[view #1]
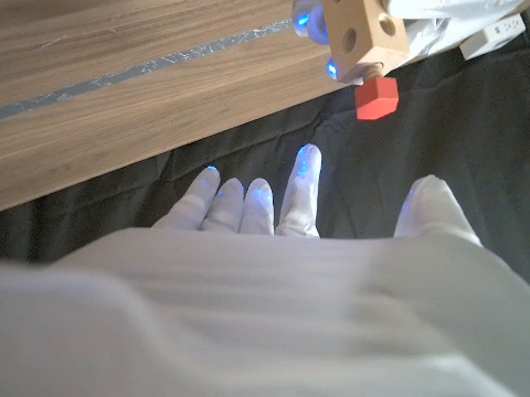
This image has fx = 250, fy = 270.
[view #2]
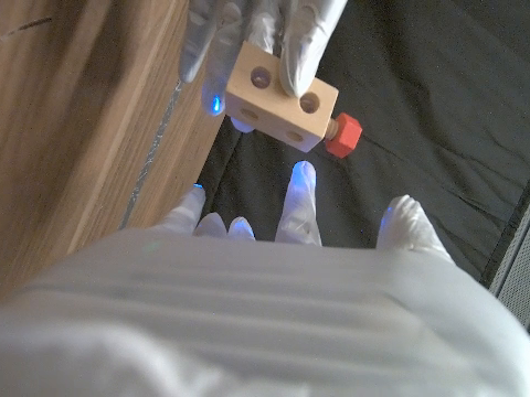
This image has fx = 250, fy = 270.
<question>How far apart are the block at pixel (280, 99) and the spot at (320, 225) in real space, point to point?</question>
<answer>~533 millimeters</answer>
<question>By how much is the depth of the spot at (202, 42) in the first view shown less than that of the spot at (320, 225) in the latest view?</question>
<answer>314 millimeters</answer>
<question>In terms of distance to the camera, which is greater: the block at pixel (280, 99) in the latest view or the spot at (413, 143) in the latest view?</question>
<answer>the spot at (413, 143) in the latest view</answer>
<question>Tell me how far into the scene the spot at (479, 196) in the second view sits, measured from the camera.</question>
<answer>~651 millimeters</answer>
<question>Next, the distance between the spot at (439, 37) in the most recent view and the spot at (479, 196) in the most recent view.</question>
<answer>~405 millimeters</answer>
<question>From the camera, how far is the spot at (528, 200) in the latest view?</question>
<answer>~654 millimeters</answer>
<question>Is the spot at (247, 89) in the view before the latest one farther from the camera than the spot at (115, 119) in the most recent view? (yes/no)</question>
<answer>yes</answer>
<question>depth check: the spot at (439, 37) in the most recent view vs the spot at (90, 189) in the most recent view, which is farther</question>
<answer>the spot at (439, 37) in the most recent view</answer>
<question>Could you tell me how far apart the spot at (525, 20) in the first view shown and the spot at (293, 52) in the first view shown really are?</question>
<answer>~840 millimeters</answer>
